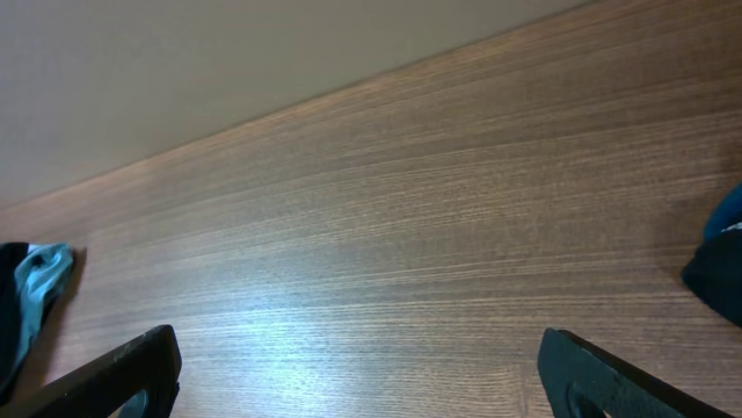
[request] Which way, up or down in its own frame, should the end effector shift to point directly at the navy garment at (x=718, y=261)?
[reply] Down
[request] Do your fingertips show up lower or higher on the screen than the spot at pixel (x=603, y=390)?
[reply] Higher
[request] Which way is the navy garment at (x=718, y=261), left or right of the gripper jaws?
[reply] Right
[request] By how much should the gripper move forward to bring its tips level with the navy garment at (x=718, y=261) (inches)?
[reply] 3.9 in
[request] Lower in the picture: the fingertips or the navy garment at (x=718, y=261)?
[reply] The fingertips
